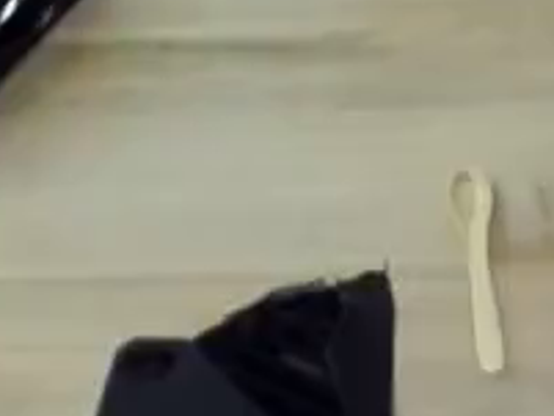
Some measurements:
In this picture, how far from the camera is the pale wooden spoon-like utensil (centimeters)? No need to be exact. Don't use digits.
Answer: fifty-one centimetres
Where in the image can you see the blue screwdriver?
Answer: not visible
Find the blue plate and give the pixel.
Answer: no blue plate in view
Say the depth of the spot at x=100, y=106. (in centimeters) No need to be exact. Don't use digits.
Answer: fifty-seven centimetres
